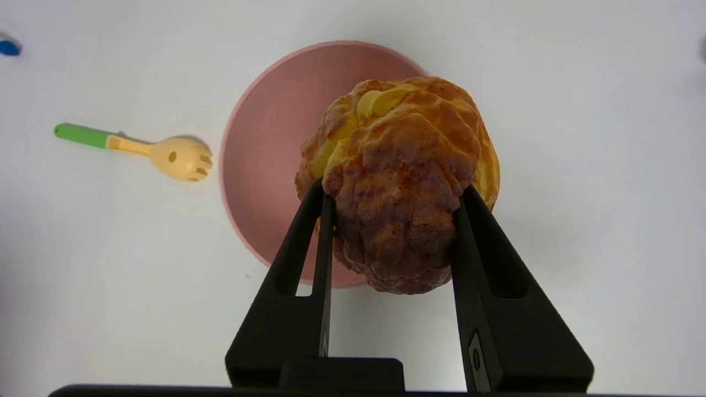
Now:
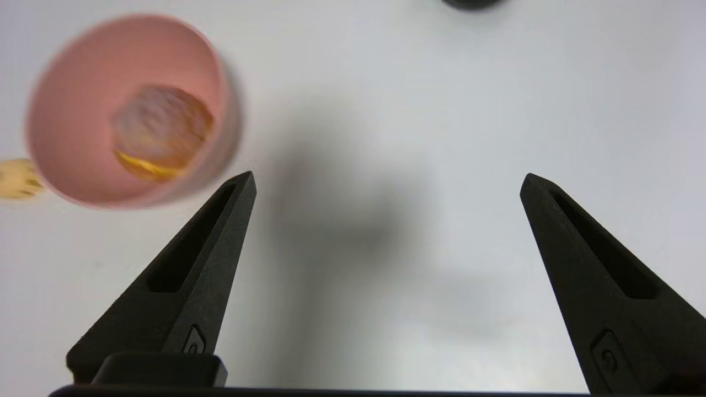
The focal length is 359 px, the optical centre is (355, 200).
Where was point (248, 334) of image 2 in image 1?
out of view
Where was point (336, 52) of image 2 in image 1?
[570, 113]
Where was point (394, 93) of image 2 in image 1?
[632, 194]
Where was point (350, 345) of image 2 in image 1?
out of view
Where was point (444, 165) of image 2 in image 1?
[669, 310]
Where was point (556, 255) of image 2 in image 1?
on the gripper
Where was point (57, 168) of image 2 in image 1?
[243, 198]
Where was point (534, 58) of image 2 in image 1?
out of view
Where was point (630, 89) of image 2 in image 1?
out of view
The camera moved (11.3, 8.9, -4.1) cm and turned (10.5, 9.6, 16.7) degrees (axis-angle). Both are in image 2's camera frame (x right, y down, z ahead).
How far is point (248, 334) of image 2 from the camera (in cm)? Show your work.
In image 1: out of view, so can't triangulate
Depth ≈ 27.7 cm
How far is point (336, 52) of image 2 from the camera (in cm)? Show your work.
In image 1: (570, 113)
Lens distortion: small
Without the rotation = (570, 113) rotated by (-10.5, -9.6, -16.7) degrees = (469, 140)
Parallax in x = 469 - 336 = 133 px
Pixels from centre = 469 - 355 = 114 px
Depth = (focal length * move right - pixels from centre * move ahead) / parallax = (359 * 11.3 - 114 * (-4.1)) / 133 = (4056.7 - (-467.4)) / 133 = 4524.1 / 133 = 34.0 cm
